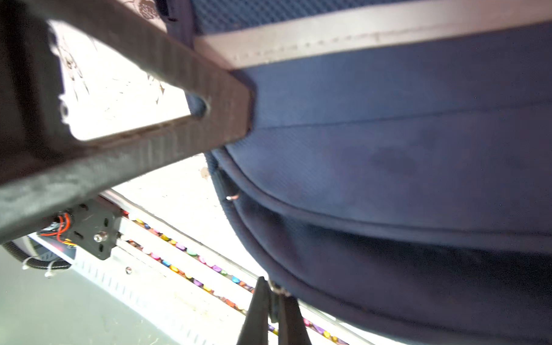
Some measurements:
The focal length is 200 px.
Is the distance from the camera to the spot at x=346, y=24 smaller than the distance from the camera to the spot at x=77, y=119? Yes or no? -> Yes
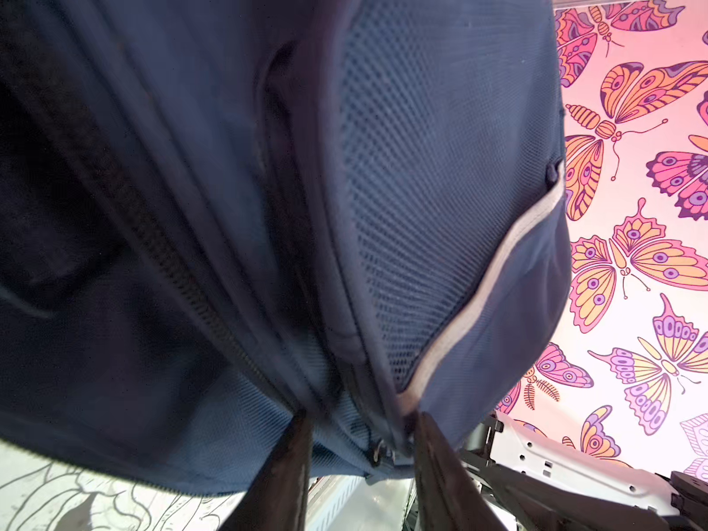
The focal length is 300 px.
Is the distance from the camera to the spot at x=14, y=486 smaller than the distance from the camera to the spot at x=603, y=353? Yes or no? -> Yes
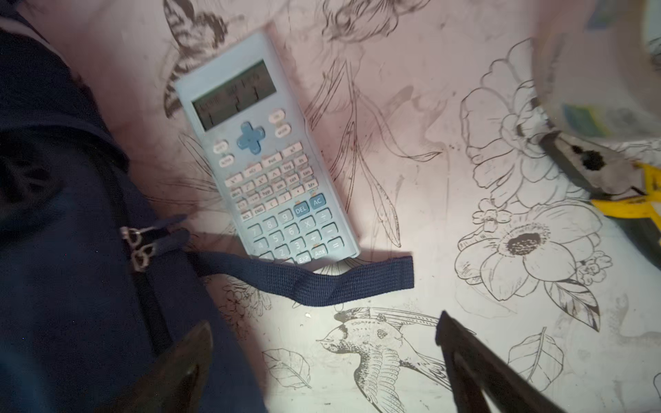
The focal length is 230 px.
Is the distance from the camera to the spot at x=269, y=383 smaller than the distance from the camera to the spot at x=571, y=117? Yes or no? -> No
